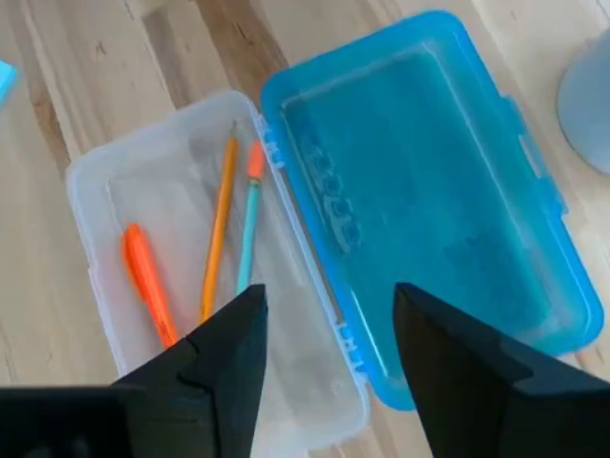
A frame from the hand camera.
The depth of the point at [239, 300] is 92 mm.
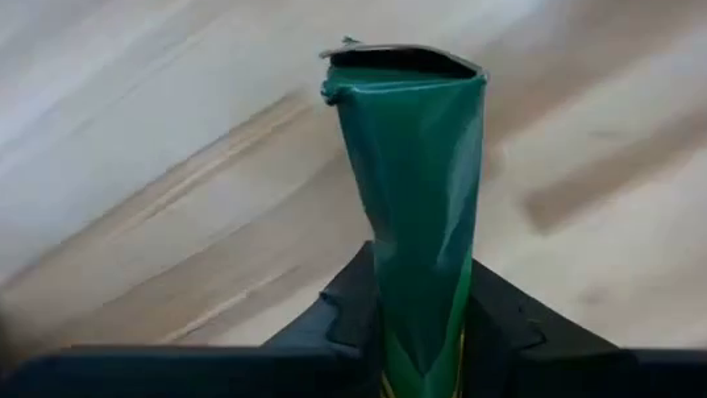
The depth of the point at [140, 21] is 144 mm.
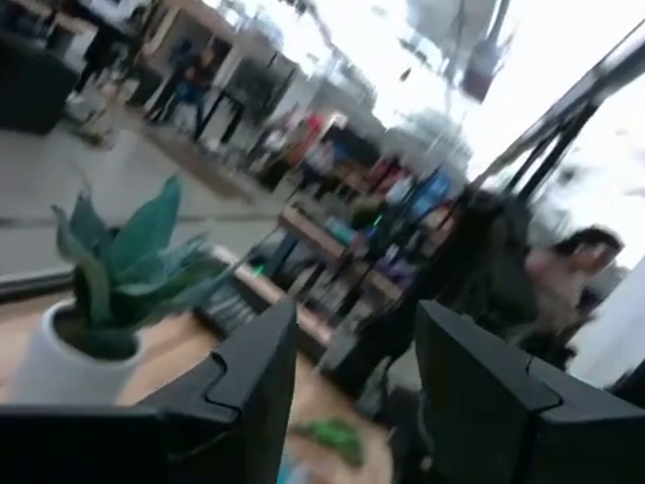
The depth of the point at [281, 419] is 84 mm.
